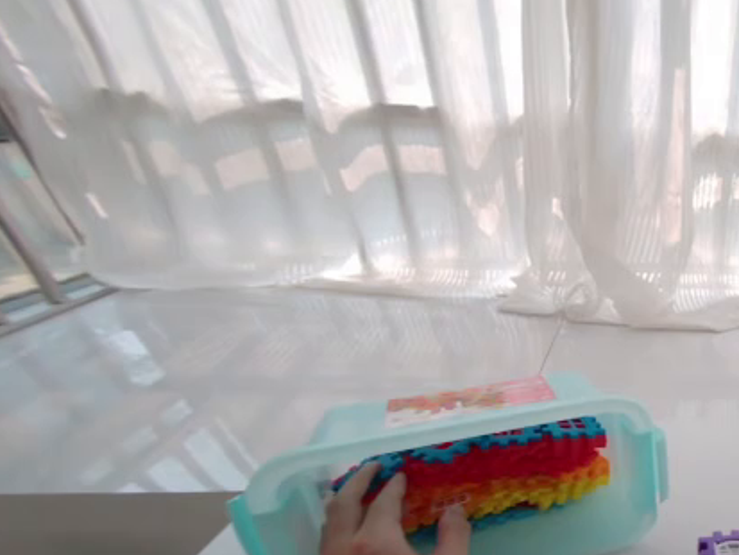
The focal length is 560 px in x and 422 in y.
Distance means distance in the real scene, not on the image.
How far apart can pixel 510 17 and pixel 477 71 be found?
0.116 m

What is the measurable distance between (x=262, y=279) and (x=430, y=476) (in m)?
0.994

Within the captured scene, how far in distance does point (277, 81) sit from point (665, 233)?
0.700 metres

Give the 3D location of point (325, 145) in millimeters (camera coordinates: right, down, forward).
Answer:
(-62, -299, 1215)

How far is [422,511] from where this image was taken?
0.478 metres

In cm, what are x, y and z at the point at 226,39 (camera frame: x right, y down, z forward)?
(-18.0, -48.0, 118.0)

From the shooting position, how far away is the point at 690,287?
1029mm

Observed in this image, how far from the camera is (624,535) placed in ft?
1.376

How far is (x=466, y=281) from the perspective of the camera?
4.040 ft

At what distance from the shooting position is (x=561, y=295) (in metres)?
1.040

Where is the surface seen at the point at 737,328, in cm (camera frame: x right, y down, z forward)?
(59.2, 11.2, 89.5)

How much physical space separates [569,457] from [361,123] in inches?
35.76

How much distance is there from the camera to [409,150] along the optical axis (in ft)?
3.871

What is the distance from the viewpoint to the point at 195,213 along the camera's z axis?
1388mm

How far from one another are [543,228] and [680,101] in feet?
1.285

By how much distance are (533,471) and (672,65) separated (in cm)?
79.3

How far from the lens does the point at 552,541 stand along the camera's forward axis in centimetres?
44.7

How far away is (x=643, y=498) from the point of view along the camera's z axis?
40.6cm
